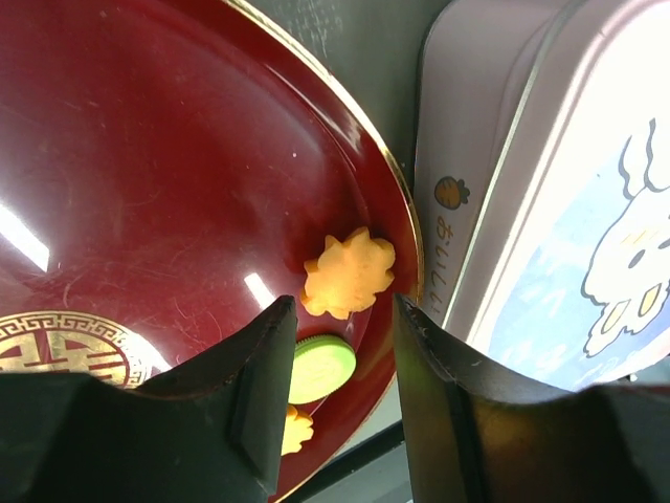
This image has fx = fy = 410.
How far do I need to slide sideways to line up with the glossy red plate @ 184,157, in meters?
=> left by 0.05m
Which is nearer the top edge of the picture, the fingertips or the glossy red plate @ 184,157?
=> the glossy red plate @ 184,157
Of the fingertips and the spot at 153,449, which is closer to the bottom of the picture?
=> the spot at 153,449
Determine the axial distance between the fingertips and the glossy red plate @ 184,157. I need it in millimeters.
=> 26mm
